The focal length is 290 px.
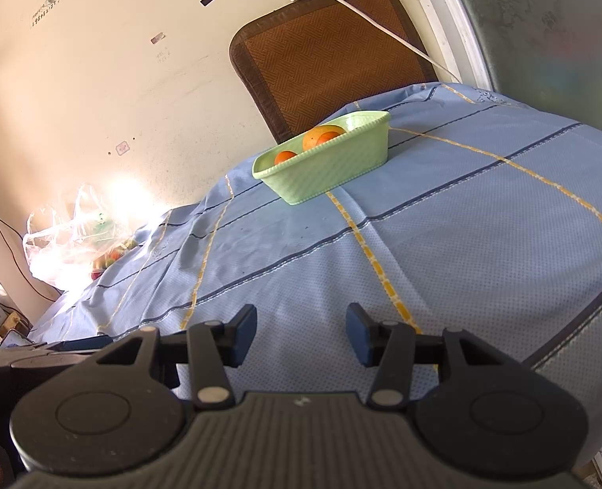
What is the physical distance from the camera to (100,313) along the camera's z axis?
1.104 feet

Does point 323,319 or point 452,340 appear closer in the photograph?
point 452,340

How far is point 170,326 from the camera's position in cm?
23.3

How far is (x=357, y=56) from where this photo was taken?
0.49 m

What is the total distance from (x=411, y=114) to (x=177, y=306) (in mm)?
467

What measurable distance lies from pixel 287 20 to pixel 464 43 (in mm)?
354

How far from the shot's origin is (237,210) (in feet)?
1.40

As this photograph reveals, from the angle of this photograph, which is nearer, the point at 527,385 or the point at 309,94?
the point at 527,385

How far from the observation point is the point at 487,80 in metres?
0.42

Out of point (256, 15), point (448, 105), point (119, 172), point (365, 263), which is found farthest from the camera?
point (119, 172)

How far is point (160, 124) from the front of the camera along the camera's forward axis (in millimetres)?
544

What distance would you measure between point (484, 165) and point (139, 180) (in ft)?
2.17

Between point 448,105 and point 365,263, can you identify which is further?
point 448,105

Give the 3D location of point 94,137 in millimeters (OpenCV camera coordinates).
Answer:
(-483, -249, 531)

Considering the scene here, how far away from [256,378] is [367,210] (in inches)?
6.42

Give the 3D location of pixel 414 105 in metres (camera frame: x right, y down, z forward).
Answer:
(0.207, -0.252, 0.465)

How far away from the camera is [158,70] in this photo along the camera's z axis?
1.594 ft

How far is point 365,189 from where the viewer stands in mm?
285

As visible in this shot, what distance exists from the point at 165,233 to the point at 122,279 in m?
0.14

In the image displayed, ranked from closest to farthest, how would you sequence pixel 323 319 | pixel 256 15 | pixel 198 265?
pixel 323 319, pixel 198 265, pixel 256 15

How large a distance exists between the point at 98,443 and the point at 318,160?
11.60 inches

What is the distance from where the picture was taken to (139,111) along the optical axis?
523 millimetres

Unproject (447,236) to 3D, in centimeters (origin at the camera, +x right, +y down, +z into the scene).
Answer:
(9.7, -0.5, 17.8)
